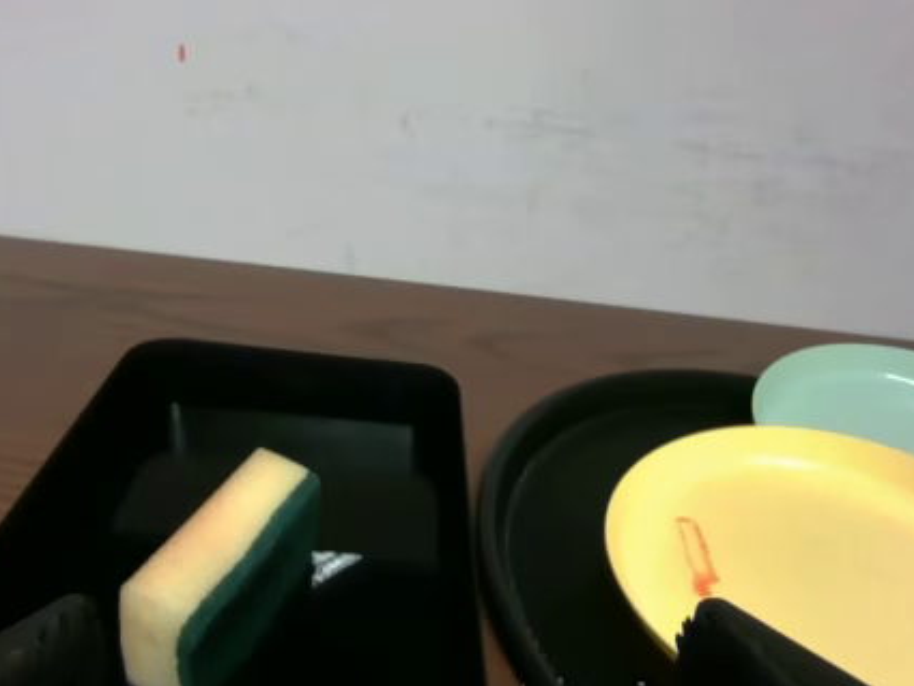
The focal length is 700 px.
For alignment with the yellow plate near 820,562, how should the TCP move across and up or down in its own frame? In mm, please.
204 mm to the right; 149 mm down.
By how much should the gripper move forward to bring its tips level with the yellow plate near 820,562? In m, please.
Roughly 0.191 m.
